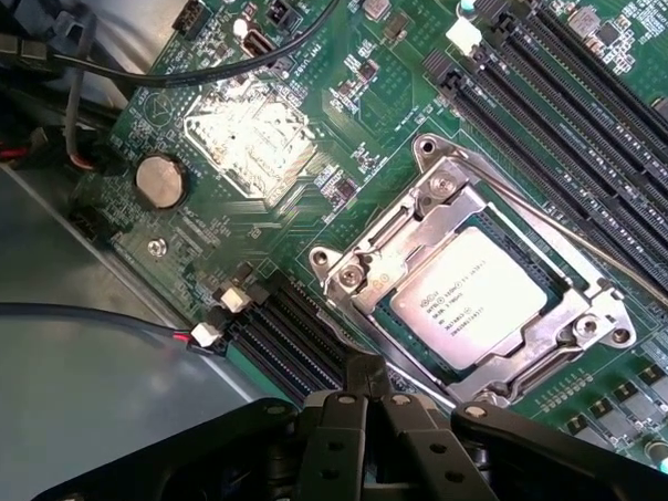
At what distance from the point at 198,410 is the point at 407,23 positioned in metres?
0.154

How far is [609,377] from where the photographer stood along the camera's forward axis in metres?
0.156

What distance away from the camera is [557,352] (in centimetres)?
15.3

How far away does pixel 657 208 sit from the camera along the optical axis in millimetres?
141

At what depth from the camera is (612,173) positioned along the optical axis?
13.9cm

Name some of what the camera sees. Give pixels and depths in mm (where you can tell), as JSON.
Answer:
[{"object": "green board", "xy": [340, 106], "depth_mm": 154}, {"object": "black cable", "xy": [200, 76]}, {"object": "socket", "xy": [477, 283], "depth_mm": 150}]

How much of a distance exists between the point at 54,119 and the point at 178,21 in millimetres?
81

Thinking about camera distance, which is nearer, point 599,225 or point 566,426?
point 599,225

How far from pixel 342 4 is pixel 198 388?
5.83 inches

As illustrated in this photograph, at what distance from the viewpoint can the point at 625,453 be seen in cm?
16.0

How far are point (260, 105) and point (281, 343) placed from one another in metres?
0.092

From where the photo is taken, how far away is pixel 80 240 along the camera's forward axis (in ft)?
0.588

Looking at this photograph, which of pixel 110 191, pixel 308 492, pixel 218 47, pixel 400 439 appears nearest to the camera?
pixel 308 492

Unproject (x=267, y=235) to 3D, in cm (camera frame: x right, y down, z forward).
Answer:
(-2.6, -0.6, 17.0)

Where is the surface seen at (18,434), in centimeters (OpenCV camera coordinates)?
(-8.4, 4.9, 11.2)

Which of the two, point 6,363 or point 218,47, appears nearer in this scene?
point 6,363

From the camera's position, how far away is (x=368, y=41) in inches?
5.77

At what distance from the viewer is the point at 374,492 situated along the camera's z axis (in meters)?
0.078
